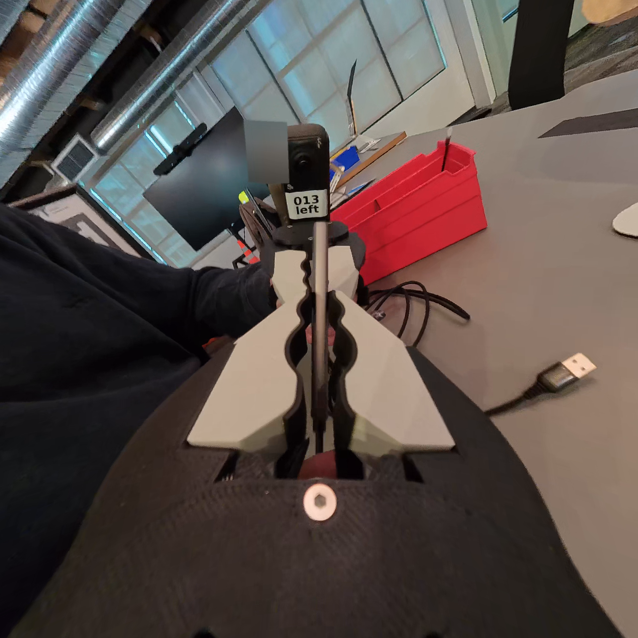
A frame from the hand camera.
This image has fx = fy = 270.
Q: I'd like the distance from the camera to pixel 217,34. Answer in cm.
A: 336 centimeters
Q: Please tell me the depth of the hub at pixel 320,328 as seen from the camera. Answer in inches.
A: 5 inches
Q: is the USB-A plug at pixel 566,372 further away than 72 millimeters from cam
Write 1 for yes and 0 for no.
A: 1
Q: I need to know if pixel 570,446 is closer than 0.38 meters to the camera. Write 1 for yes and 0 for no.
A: 1
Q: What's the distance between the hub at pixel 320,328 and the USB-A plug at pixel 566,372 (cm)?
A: 17 centimeters
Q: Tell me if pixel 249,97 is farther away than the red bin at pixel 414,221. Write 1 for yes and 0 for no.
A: 1
